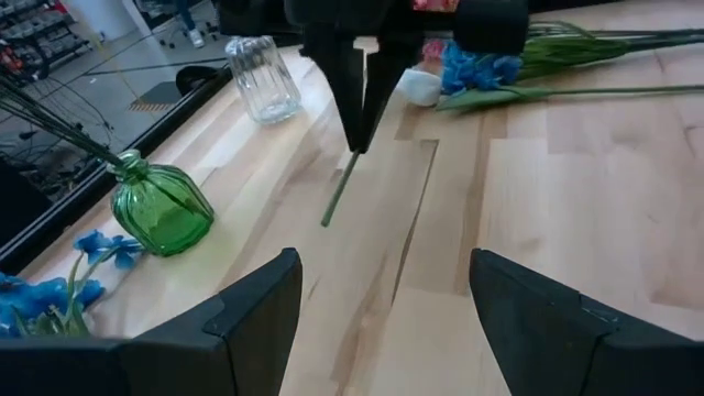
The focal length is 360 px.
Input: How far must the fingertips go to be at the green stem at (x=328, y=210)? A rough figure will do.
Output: 0.18 metres
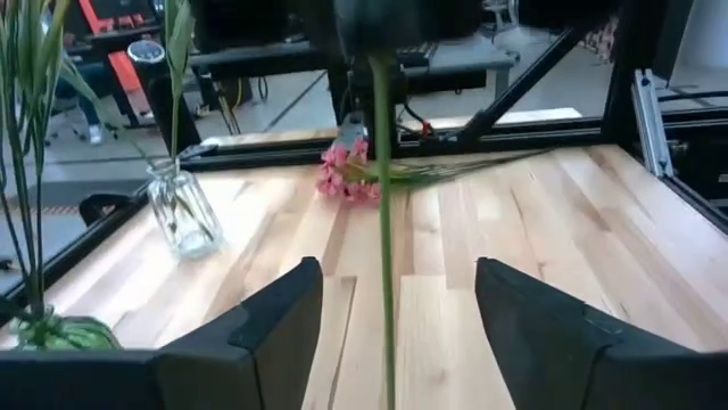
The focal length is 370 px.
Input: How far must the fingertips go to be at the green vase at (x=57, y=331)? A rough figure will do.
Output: 0.30 metres
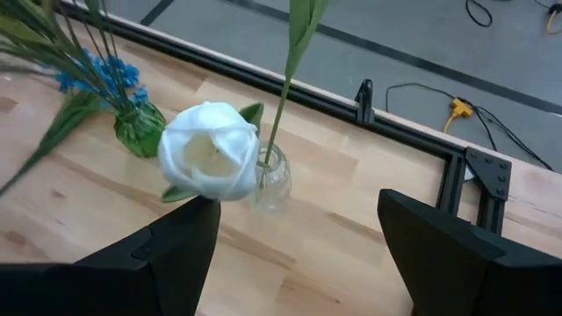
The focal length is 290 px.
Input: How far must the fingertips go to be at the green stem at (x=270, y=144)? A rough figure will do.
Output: 0.19 metres
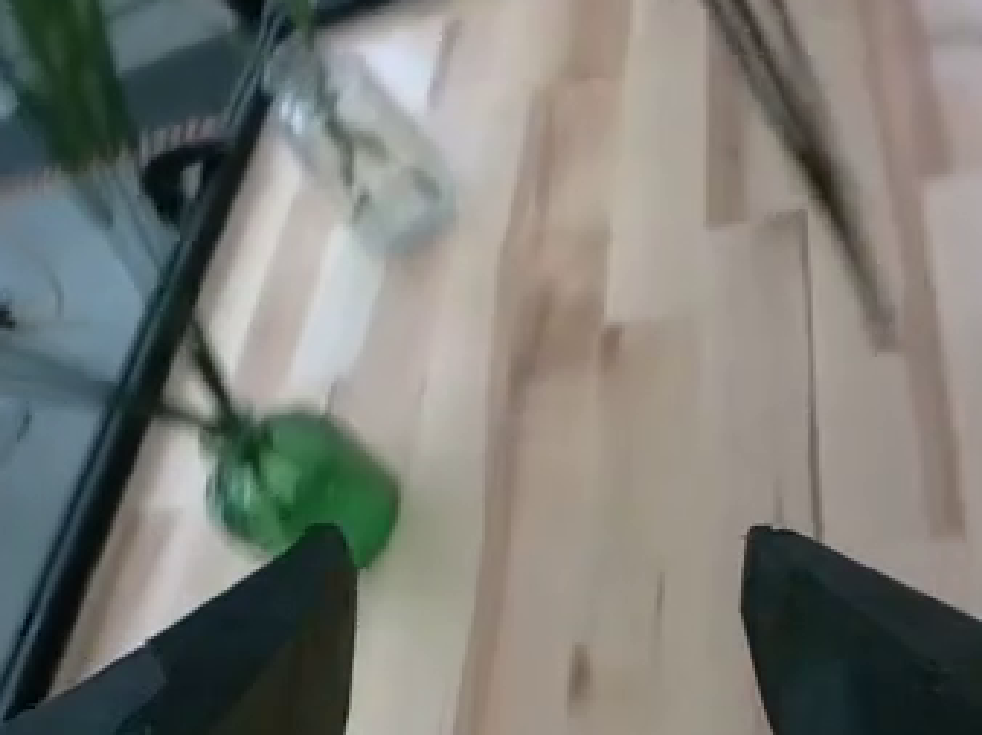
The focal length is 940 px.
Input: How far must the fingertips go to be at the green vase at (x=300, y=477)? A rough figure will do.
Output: 0.28 metres
